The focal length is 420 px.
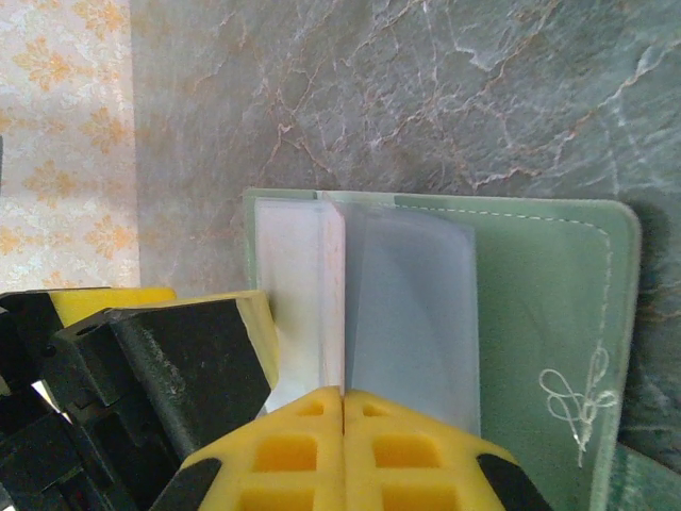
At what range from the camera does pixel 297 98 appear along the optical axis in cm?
16.3

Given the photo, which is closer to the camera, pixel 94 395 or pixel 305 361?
pixel 94 395

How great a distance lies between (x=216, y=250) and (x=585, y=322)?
226 millimetres

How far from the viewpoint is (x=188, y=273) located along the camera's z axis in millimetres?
326

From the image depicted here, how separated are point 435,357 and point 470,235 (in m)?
0.032

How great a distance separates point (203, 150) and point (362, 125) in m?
0.177

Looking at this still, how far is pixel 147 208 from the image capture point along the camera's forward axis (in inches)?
18.79

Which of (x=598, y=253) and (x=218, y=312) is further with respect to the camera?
(x=218, y=312)

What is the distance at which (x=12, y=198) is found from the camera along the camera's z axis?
503 mm

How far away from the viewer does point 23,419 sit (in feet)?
0.380

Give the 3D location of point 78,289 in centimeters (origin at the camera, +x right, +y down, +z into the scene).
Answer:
(-13.9, 1.9, 21.5)

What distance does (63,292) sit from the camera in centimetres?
20.3

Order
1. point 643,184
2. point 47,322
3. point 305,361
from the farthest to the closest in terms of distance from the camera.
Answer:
point 47,322, point 305,361, point 643,184

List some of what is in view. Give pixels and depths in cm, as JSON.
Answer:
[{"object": "open card holder", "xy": [553, 319], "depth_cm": 7.8}, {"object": "credit card", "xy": [298, 309], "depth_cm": 15.9}]

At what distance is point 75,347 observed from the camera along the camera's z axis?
0.350 feet

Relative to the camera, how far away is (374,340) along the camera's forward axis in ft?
0.405

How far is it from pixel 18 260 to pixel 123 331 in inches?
20.96

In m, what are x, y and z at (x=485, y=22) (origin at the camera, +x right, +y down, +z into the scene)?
(0.031, -0.050, 0.090)
